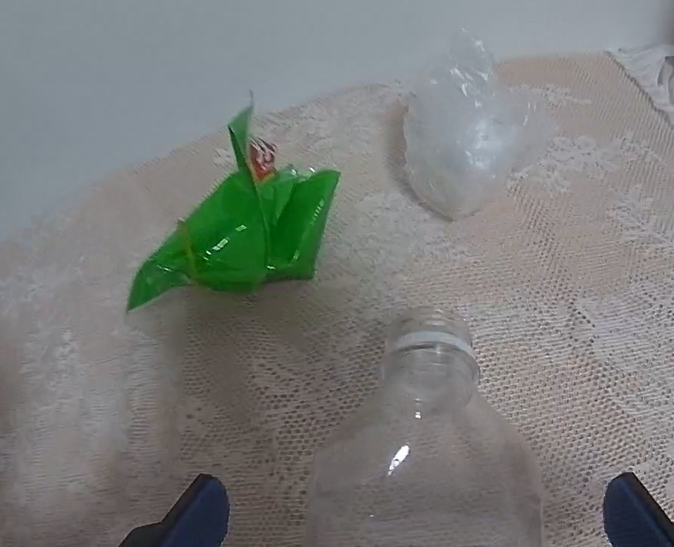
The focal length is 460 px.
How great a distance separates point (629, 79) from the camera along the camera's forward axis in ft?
0.757

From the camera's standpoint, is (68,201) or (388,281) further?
(68,201)

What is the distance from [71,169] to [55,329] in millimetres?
113

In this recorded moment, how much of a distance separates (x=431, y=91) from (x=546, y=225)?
0.254ft

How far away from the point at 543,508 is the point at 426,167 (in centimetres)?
14.4

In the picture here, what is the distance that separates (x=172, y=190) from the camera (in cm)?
25.6

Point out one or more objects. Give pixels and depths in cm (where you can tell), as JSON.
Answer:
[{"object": "crumpled green wrapper", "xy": [243, 232], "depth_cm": 18.1}, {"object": "lace-covered counter", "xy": [642, 382]}, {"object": "clear plastic bottle", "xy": [424, 517]}]

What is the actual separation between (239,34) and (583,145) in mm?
191

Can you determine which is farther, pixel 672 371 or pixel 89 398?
pixel 89 398

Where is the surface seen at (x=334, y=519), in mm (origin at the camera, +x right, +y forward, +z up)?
(-3, 144, -84)

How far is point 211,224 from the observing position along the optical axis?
0.183 meters

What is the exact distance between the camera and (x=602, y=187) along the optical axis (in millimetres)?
191

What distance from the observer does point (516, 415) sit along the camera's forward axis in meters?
0.148

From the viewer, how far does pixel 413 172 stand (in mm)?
203

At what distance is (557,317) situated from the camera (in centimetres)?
16.3

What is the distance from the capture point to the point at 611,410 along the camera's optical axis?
0.455 feet

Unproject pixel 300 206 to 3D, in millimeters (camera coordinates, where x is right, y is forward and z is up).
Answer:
(-15, 191, 28)

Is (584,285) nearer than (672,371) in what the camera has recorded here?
No
